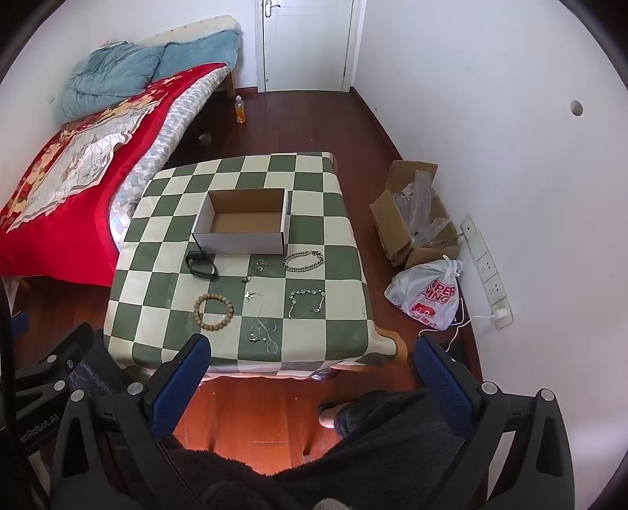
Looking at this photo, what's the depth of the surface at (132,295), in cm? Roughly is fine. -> About 43 centimetres.
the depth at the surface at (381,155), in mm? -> 1452 millimetres, roughly.
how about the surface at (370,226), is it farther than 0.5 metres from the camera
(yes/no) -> yes
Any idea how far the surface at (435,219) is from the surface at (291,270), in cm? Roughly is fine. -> ~71 centimetres
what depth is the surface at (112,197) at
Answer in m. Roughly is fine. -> The camera is 0.52 metres from the surface at (112,197).
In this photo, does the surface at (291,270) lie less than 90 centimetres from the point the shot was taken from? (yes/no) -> yes
